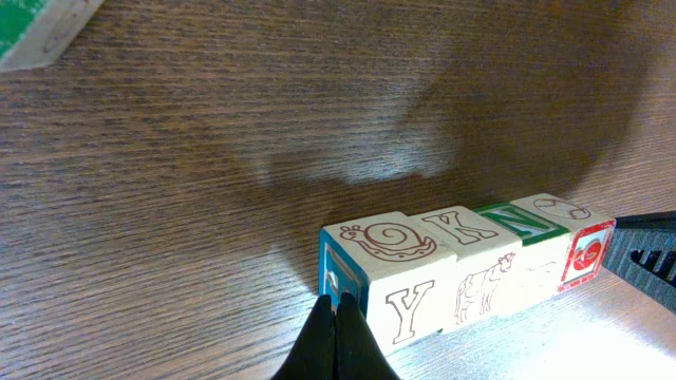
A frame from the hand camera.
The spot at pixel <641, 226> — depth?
~143 millimeters
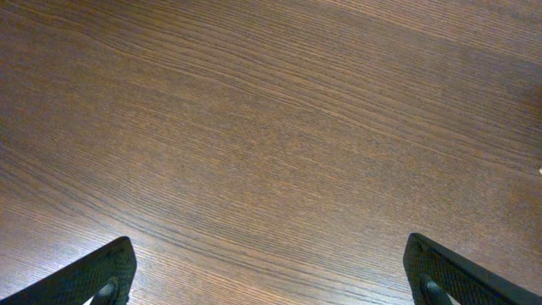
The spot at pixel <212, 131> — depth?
~268 millimeters
